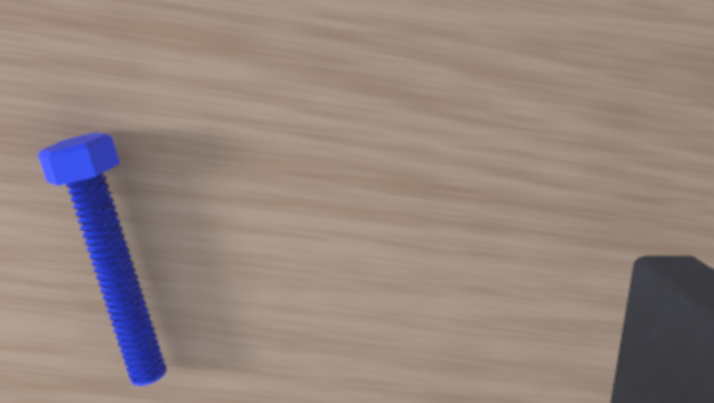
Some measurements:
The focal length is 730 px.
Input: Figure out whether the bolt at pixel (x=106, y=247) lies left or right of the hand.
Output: left
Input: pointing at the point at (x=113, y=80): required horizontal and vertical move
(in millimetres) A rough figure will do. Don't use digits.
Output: left thirty-nine millimetres, up sixteen millimetres
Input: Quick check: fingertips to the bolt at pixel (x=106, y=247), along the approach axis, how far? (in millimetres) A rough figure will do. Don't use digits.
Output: one hundred fifteen millimetres
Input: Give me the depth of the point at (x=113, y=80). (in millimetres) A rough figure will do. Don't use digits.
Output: two hundred thirteen millimetres
